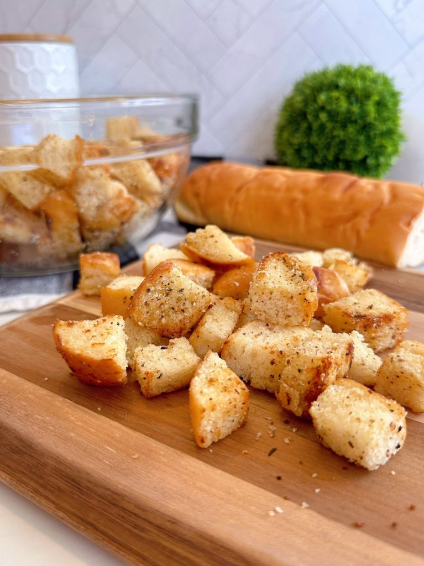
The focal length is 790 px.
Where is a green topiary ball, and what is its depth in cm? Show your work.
Location: (340, 122)
Opposite edges: (276, 132), (399, 112)
Apparent size = sqrt((399 - 276)^2 + (132 - 112)^2) = 125 px
Real size ≈ 10.8 cm
Distance from the camera = focal length * real size / apparent size = 790 * 10.8 / 125 = 68.3 cm
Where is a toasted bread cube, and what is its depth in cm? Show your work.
Location: (216, 401)
Opposite edges: (214, 441), (216, 354)
Apparent size = sqrt((216 - 214)^2 + (441 - 354)^2) = 87 px
Real size ≈ 4.2 cm
Distance from the camera = focal length * real size / apparent size = 790 * 4.2 / 87 = 38.1 cm
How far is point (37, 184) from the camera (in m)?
0.49
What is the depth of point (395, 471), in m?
0.37
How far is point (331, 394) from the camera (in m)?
0.38
